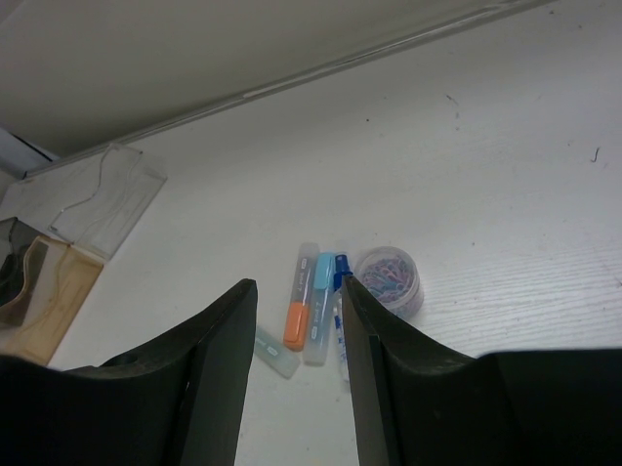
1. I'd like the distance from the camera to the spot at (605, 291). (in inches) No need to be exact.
13 in
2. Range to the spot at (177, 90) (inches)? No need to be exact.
26 in
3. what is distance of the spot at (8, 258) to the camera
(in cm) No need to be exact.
63 cm
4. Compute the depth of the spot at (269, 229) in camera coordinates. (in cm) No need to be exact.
49 cm
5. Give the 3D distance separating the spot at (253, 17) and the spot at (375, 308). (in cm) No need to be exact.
56 cm
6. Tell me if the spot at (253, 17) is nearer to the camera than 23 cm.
no
